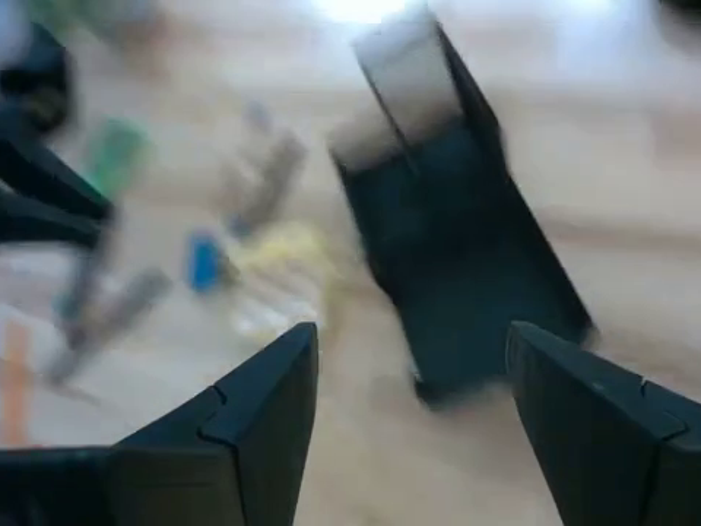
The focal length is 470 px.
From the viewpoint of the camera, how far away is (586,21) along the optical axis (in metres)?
0.352

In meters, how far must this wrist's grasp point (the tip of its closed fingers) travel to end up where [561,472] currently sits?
0.039

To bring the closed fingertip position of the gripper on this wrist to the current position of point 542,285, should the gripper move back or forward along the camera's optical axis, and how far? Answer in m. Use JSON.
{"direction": "forward", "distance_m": 0.190}

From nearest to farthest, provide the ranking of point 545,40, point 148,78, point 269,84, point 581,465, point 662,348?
point 581,465 < point 662,348 < point 545,40 < point 269,84 < point 148,78

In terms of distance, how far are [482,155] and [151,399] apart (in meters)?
0.318

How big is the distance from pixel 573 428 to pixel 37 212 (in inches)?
10.35

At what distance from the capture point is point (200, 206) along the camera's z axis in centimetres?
43.4

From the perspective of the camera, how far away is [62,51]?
0.300m

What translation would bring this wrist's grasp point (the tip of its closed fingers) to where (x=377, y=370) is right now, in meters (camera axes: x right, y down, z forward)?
(0.002, 0.055, 0.215)

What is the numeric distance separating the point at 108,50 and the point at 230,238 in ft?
1.125

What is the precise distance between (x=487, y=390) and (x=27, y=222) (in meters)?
0.270

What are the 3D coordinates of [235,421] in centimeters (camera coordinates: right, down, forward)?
(-1.5, 2.1, 6.3)

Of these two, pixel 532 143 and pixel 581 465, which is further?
pixel 532 143

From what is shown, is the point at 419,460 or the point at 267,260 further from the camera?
the point at 267,260

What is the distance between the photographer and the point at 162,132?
489mm

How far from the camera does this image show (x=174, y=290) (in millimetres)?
414

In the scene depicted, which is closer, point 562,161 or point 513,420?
point 513,420

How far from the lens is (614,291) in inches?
11.18

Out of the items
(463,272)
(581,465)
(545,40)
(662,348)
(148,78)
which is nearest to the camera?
(581,465)

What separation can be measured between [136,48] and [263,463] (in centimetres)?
60.7

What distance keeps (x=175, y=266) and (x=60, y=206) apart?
0.522 feet

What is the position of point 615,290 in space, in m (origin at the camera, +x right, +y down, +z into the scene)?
(0.164, 0.017, 0.284)

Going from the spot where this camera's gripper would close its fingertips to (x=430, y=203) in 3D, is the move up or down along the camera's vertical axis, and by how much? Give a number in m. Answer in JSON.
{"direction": "up", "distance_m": 0.061}

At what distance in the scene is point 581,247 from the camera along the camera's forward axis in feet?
0.983

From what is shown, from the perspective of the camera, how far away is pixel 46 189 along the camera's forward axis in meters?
0.263

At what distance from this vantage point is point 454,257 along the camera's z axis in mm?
325

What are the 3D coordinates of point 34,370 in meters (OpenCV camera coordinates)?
(-0.288, 0.098, 0.449)
